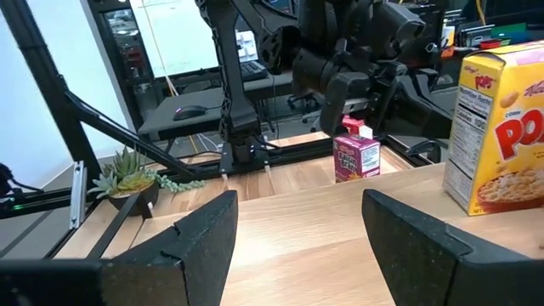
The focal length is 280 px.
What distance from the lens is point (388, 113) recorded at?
10.61 inches

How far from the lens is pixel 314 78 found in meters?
0.325

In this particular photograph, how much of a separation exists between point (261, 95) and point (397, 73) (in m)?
0.777

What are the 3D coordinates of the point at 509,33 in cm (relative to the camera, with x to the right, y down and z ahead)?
(235.5, -121.3, 276.0)

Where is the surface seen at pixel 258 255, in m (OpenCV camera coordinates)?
(-0.014, 0.082, 0.221)

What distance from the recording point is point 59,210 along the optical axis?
0.657 m

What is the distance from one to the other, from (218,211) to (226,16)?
0.546 m

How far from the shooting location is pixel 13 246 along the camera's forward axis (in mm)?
543

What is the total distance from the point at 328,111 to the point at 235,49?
1.321ft

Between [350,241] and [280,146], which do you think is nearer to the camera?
[350,241]

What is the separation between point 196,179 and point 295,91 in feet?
1.340

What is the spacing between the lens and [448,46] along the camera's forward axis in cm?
242.5

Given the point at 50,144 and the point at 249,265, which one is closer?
the point at 249,265

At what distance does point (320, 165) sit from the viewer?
67.4 centimetres

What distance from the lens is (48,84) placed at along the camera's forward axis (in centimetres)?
55.6

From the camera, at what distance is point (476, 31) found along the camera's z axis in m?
2.408

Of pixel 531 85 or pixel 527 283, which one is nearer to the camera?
pixel 527 283
